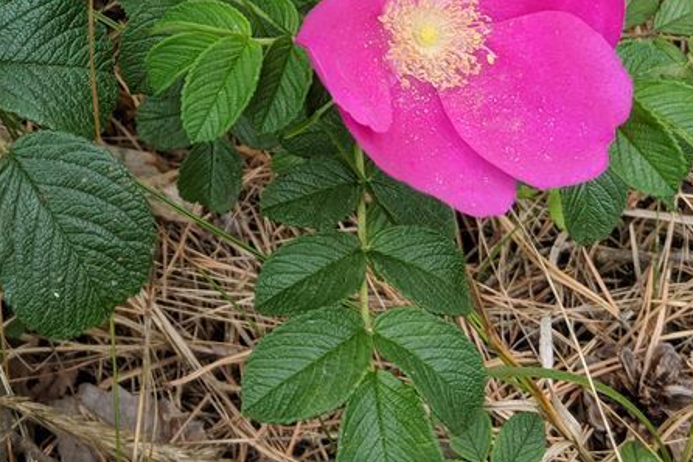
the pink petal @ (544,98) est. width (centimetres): 3.3
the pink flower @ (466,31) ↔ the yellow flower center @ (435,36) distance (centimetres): 0.8
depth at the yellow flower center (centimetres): 43.3
